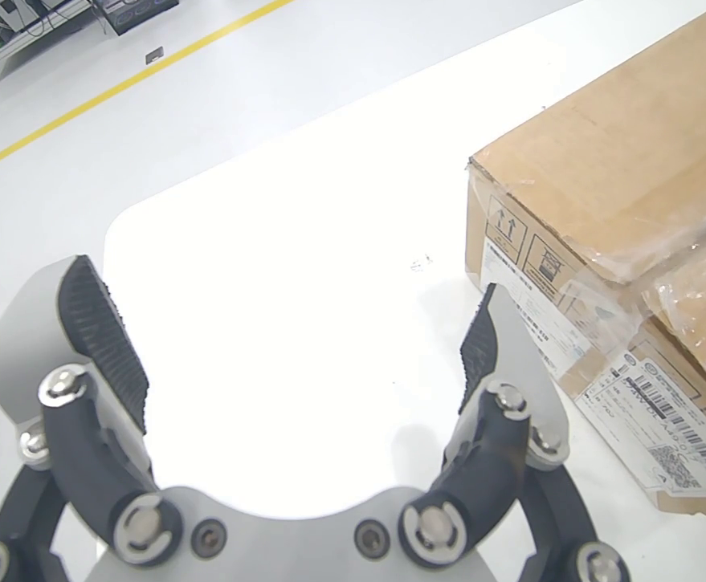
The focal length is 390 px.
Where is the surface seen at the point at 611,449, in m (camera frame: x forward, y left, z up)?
(0.323, -0.200, -0.122)

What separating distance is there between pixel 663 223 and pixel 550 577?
213 mm

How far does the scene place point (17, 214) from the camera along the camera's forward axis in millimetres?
1612

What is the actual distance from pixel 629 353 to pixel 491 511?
0.656ft

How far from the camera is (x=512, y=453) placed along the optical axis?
80 millimetres

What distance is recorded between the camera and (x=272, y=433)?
37.5 centimetres

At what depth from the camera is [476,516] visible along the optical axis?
0.07 metres

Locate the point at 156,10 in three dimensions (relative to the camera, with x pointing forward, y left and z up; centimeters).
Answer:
(217.1, 125.6, 182.1)

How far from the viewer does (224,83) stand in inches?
65.70

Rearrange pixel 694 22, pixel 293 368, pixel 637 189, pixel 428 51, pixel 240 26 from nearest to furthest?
pixel 637 189 → pixel 694 22 → pixel 293 368 → pixel 428 51 → pixel 240 26

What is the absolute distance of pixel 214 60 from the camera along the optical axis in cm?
177.3

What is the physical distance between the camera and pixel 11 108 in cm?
212.4

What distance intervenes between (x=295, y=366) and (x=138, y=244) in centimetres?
31.6

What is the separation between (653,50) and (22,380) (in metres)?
0.38

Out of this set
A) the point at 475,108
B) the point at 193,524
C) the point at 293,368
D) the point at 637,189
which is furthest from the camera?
the point at 475,108

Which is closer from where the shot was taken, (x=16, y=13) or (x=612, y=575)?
(x=612, y=575)

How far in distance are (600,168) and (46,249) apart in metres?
1.92

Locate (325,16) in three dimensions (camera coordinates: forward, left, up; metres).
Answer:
(1.718, 0.119, 1.301)

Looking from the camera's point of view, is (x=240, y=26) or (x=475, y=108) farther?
(x=240, y=26)

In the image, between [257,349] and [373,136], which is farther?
[373,136]

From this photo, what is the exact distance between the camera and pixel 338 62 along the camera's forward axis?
1.55 m

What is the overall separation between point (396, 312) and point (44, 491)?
0.35 m

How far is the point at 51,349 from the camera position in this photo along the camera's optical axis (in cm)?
7.4
